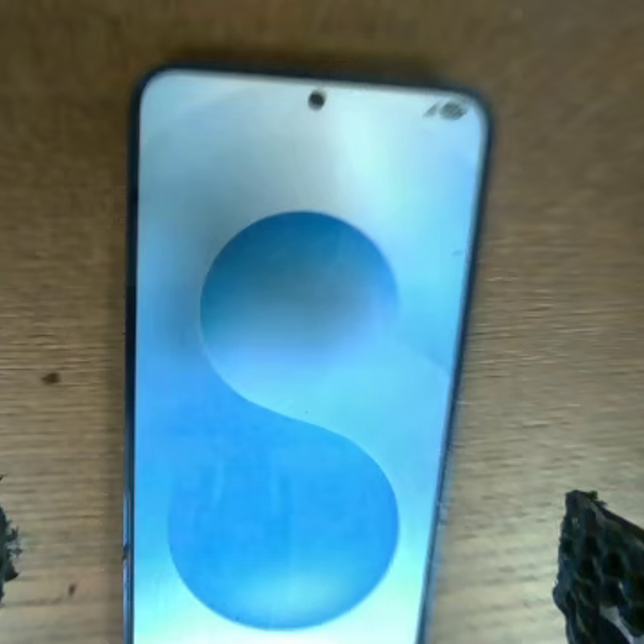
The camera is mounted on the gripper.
How far is the phone at 306,177 beyond where the jaws currently end, along the gripper axis?
Answer:
5.2 centimetres.
To get my fingers lined up with the phone at 306,177, which way and how far do I move sideways?
Answer:
Right 0.3 centimetres.
Based on the hand-eye camera, up or down to aim at the phone at 306,177?
Answer:
Up.
